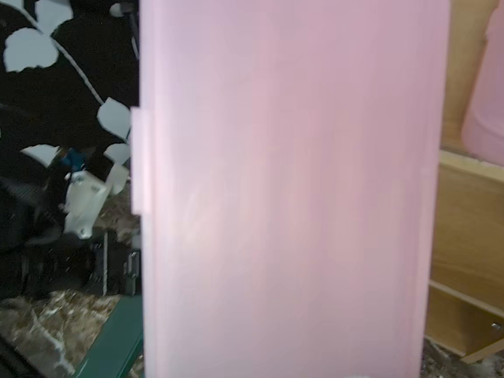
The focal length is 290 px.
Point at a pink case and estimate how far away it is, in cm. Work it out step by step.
Location: (287, 124)
Edges: (135, 208), (432, 224)
Span in the image = √((432 − 135)² + (224 − 208)²) = 297 px
True span ≈ 6.5 cm
Distance from the camera = focal length × true span ÷ span in the image = 290 × 6.5 ÷ 297 = 6.3 cm
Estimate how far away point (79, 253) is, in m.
0.28
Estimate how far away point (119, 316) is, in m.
0.48
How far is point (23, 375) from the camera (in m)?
0.47
